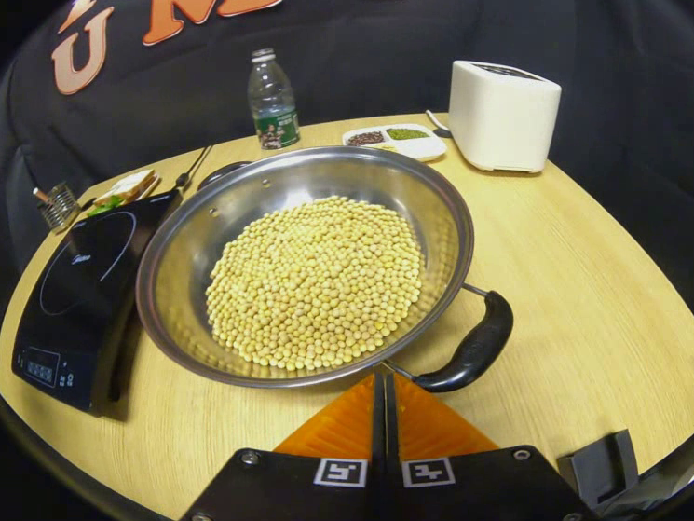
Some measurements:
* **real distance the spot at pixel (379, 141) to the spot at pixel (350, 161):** 8.5 inches
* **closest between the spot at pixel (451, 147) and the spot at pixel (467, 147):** The spot at pixel (467, 147)
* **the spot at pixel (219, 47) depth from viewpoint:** 17.2 inches
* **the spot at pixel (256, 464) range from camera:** 2.6 inches
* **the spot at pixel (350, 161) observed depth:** 10.9 inches
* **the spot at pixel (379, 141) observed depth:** 17.9 inches
